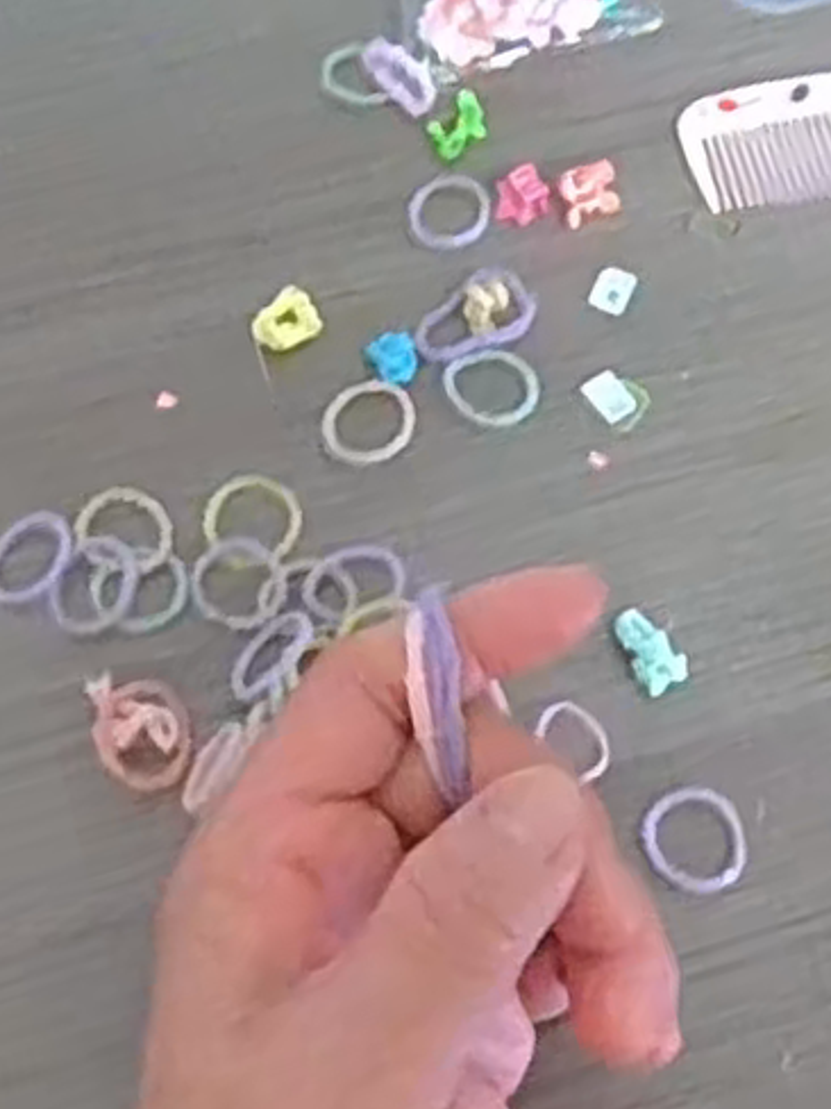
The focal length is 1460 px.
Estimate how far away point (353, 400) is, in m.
0.34
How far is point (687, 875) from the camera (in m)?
0.30
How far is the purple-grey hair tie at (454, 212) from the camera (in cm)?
37.2
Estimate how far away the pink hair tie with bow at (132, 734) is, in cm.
30.9
